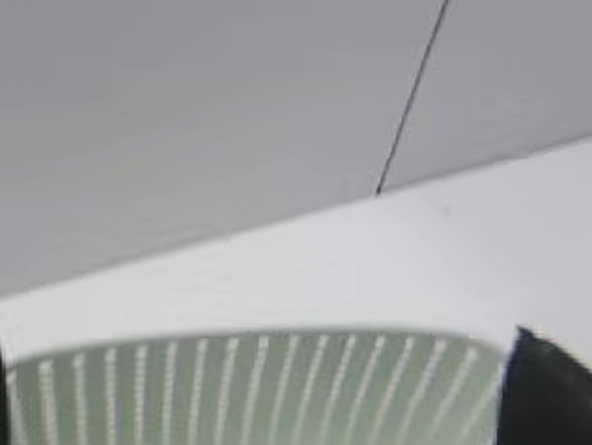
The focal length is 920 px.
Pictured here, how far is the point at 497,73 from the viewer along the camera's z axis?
0.550m

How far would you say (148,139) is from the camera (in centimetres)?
43.5

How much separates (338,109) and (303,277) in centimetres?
9.2

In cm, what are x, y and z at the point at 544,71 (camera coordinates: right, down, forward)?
(15.2, -9.3, 57.5)

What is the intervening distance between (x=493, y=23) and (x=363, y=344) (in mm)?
223

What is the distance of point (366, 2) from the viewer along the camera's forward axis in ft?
1.469

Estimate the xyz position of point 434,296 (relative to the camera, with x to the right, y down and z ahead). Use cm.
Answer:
(7.4, 3.9, 50.4)

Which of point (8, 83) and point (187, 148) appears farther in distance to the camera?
point (187, 148)

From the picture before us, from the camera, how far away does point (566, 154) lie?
60.1 centimetres

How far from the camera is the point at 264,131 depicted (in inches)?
18.57

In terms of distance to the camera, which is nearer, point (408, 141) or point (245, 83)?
point (245, 83)

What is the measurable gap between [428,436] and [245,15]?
20.3 cm

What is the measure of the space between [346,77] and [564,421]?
38.8 cm

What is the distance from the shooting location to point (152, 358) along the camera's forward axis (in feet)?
1.172

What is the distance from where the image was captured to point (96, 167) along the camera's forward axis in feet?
1.416

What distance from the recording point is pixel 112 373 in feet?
1.150

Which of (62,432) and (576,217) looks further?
(576,217)
